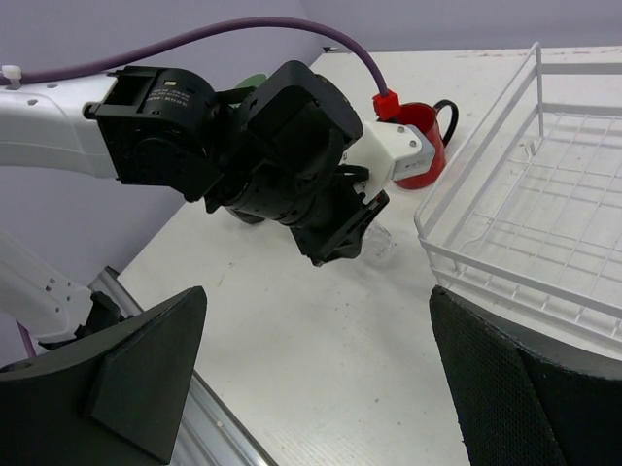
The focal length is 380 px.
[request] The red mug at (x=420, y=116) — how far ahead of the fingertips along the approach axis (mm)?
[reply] Approx. 377 mm.
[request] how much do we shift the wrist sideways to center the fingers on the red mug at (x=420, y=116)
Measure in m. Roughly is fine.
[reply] My estimate is 0.14 m to the right.
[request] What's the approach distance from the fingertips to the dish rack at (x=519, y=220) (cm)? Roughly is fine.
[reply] 22 cm forward.
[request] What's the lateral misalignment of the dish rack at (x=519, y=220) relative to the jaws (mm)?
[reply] From here, 233 mm to the right.
